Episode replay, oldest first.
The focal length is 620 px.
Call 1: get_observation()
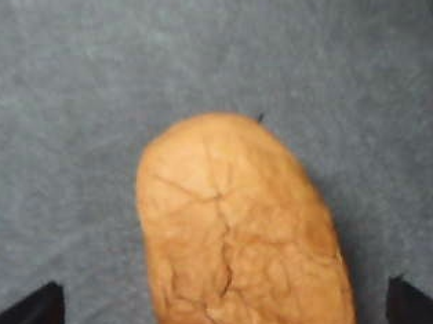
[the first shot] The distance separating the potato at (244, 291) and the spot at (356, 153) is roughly 8 centimeters.
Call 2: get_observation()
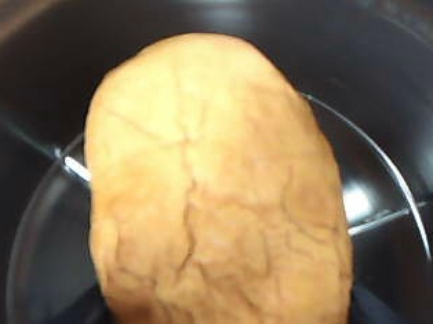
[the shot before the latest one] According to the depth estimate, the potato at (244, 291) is 14 centimeters from the camera.
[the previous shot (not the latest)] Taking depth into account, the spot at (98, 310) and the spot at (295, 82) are 10 centimeters apart.
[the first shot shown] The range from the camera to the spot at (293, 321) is 14 centimeters.
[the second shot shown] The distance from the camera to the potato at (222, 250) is 11 centimeters.
